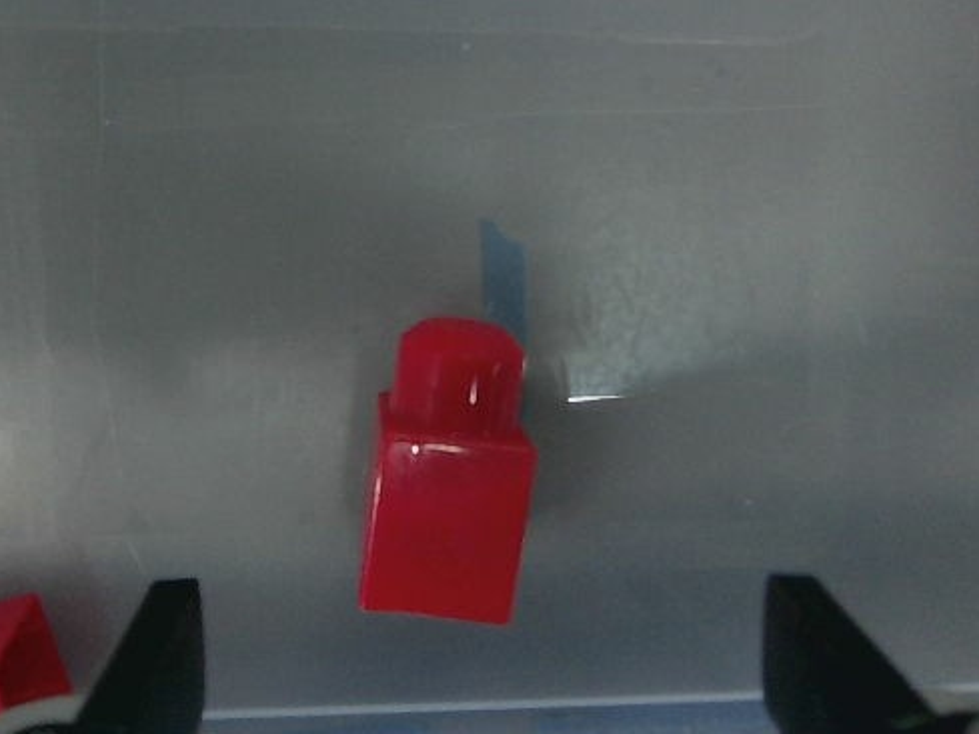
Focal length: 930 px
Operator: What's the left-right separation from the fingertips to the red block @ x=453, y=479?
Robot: left: 0.5 cm
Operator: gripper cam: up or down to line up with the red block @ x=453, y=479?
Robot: up
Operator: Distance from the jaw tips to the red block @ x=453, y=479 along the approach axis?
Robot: 2.3 cm
